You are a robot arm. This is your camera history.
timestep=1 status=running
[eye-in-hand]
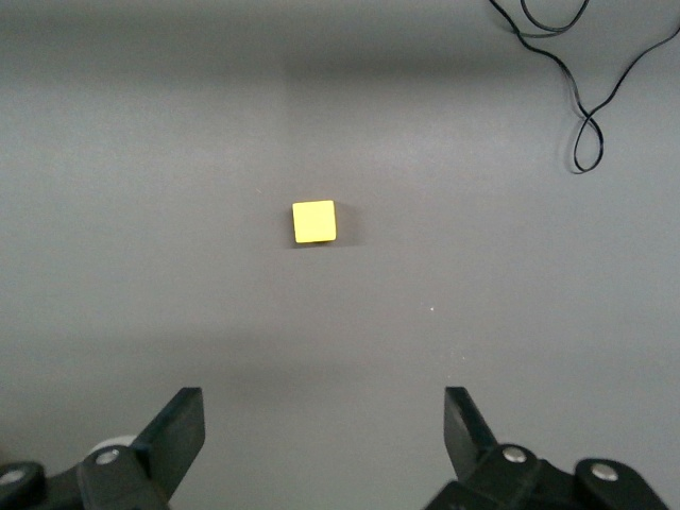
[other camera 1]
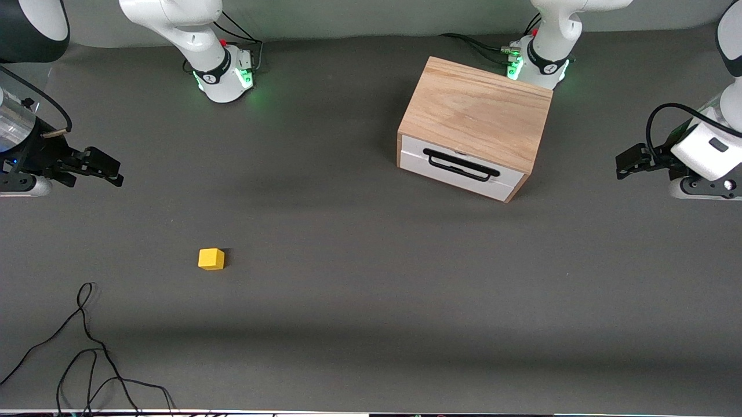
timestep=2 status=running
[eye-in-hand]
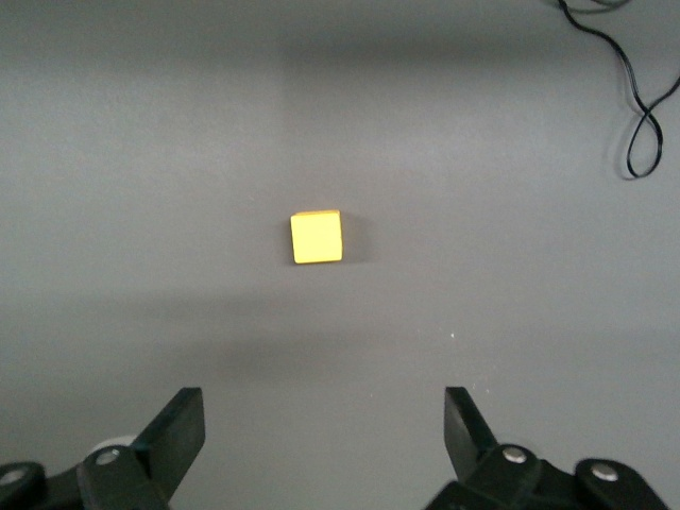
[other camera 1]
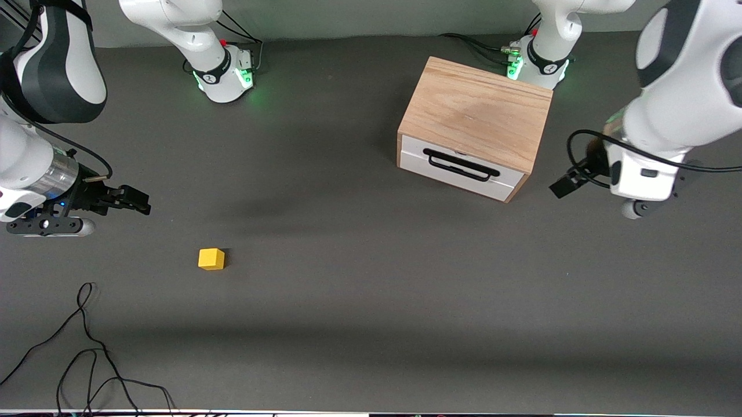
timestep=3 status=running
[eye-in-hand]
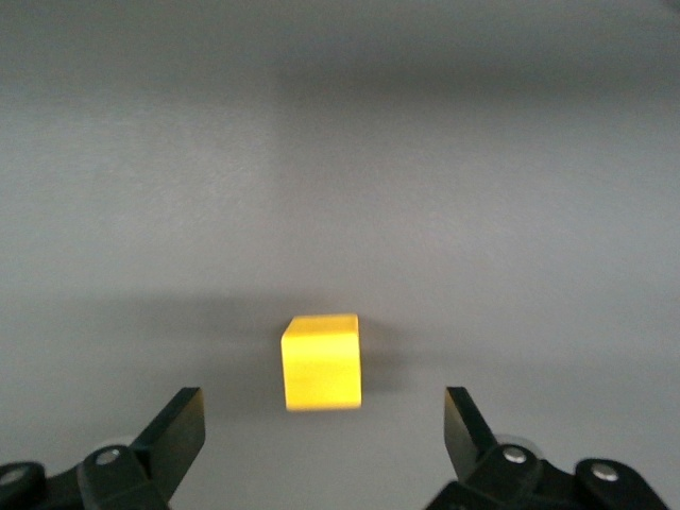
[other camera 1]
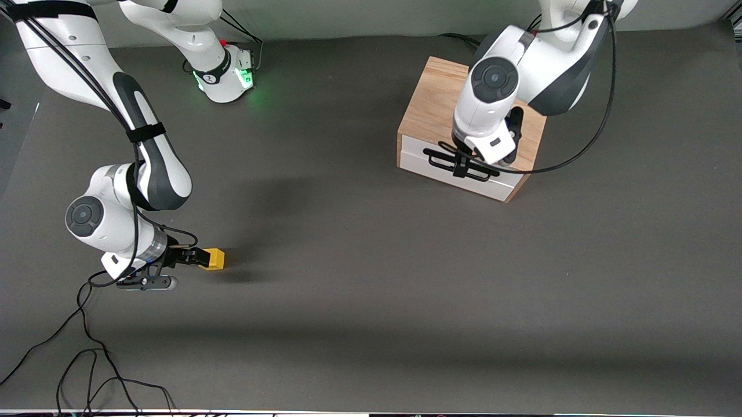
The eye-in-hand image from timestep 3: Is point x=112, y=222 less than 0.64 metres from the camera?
Yes.

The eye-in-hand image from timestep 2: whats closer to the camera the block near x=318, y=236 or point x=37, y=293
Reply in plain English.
Out of the block near x=318, y=236 and point x=37, y=293, closest to the camera is the block near x=318, y=236.

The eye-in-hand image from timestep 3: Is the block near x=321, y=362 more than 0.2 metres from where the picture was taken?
Yes.

